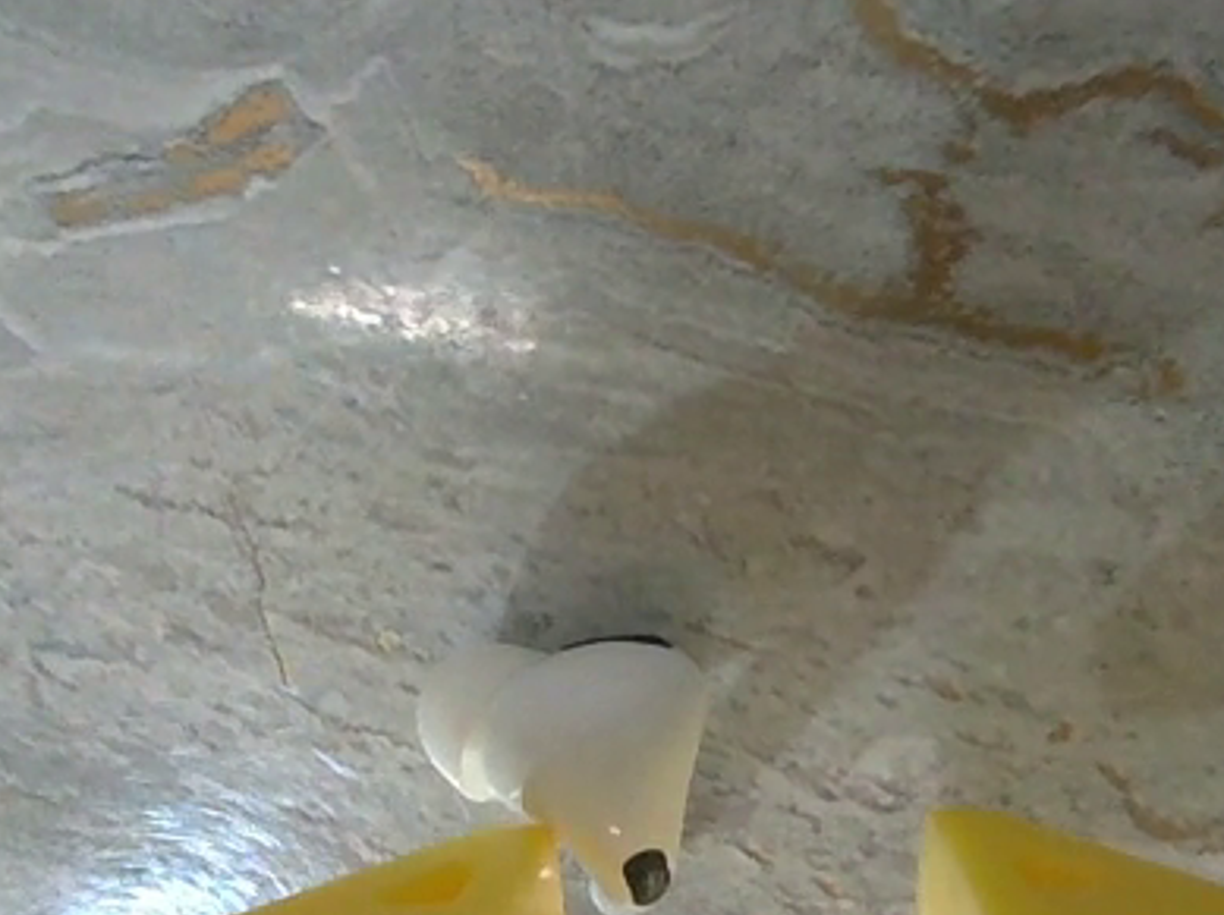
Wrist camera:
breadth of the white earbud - 22 millimeters
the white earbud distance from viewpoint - 94 millimeters
